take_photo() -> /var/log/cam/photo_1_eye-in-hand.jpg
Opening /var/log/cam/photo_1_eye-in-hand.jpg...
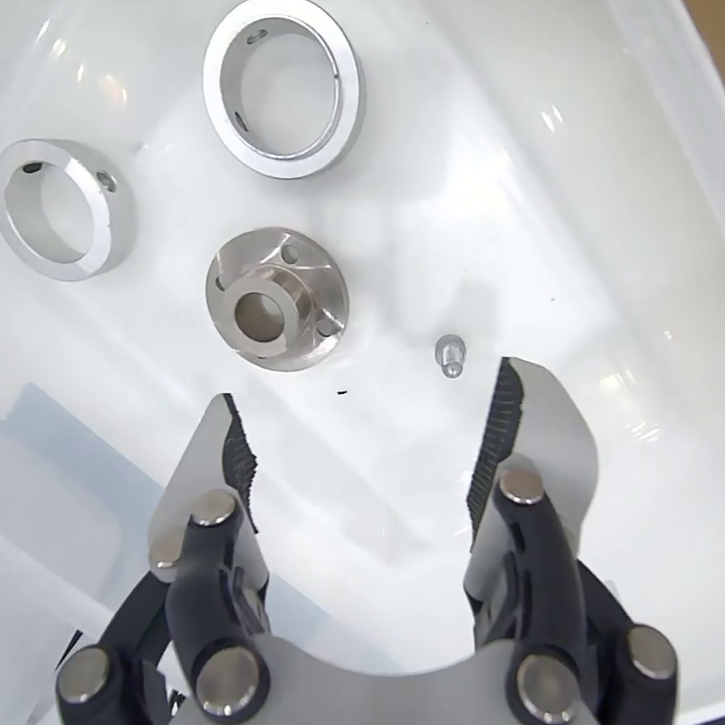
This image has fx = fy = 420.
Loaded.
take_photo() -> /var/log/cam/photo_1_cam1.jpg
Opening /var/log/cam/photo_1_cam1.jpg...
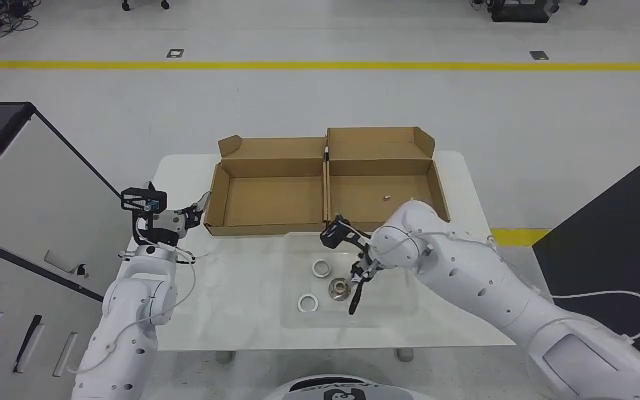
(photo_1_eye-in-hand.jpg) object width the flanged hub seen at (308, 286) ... 5cm.
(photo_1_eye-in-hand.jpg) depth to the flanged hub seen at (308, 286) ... 15cm.
